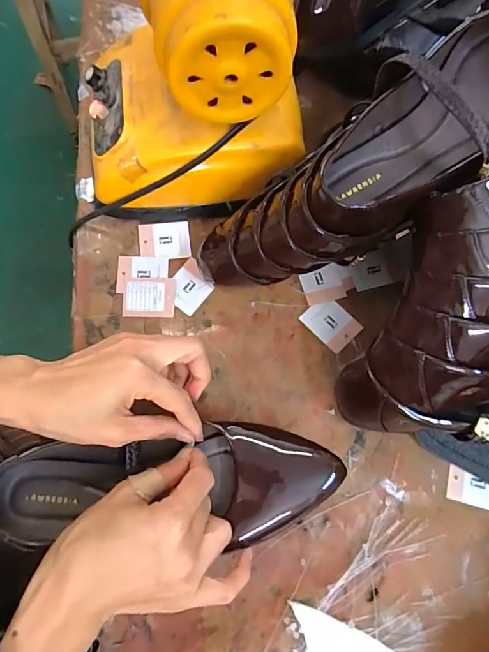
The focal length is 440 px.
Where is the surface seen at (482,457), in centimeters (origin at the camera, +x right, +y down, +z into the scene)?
(20.7, 11.4, 38.0)

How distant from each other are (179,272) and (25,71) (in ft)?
4.518

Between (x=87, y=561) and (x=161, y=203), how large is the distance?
1.015 feet

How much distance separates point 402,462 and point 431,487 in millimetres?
31

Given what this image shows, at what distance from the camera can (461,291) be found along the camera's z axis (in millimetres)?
297

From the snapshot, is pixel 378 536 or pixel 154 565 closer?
pixel 154 565

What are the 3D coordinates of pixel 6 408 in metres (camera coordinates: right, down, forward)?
(-0.154, 0.054, 0.283)

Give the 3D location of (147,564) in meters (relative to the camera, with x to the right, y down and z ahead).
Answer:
(-0.057, 0.141, 0.258)

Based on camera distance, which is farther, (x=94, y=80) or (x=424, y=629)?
(x=94, y=80)

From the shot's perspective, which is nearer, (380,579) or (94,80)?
(380,579)

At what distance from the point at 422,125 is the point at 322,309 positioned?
0.578 ft

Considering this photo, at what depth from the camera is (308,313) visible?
0.424 meters

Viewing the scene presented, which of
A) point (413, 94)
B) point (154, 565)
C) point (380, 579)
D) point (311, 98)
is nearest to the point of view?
point (154, 565)

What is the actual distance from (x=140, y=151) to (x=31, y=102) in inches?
47.23

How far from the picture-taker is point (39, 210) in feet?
4.122

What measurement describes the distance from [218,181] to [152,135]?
0.232 feet

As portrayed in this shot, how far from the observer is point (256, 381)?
1.307 feet

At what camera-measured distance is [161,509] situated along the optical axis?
26.7cm

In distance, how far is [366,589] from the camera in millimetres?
348

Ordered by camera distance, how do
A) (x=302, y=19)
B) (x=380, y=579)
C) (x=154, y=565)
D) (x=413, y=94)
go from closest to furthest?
1. (x=154, y=565)
2. (x=413, y=94)
3. (x=380, y=579)
4. (x=302, y=19)

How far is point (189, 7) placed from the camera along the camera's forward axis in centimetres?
29.0

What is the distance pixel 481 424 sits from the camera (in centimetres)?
31.9

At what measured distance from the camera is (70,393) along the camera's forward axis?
0.286m
